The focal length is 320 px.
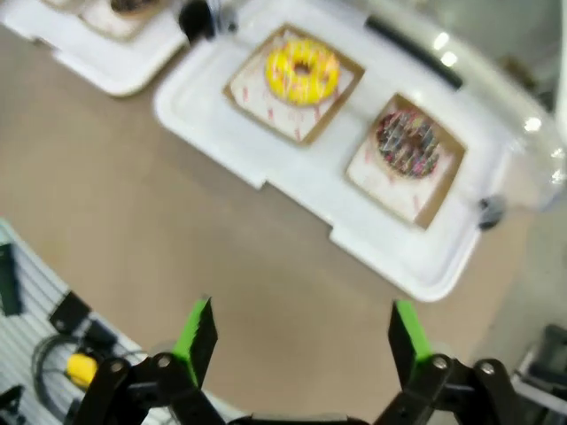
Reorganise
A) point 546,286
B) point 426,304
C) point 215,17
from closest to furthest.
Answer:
point 215,17
point 426,304
point 546,286

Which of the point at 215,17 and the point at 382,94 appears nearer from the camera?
the point at 215,17

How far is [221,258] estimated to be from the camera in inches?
15.07

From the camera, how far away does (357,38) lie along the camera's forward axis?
16.60 inches

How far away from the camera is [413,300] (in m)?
0.40

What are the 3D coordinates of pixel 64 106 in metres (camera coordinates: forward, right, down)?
(0.373, -0.330, -0.166)

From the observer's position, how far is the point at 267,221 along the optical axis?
0.39 meters

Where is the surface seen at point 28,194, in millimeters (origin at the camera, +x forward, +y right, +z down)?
(358, -376, -36)

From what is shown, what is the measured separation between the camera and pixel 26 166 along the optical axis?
36.0 cm

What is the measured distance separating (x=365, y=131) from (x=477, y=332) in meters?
0.34

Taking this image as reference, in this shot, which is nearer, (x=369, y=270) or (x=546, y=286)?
(x=369, y=270)

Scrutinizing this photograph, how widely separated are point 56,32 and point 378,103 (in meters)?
0.54

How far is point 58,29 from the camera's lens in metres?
0.37

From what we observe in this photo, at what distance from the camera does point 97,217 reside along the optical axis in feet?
1.21

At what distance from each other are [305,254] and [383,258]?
96 mm

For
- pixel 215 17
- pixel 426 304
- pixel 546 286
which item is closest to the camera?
pixel 215 17

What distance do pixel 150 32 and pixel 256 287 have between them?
394 mm

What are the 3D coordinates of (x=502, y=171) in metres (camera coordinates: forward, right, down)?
(0.414, 0.329, -0.073)

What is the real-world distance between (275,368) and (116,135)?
0.37 meters

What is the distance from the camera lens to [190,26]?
1.177 feet

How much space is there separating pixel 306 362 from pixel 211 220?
217mm

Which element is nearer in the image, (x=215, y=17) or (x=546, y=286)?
(x=215, y=17)

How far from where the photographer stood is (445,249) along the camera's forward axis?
409 millimetres
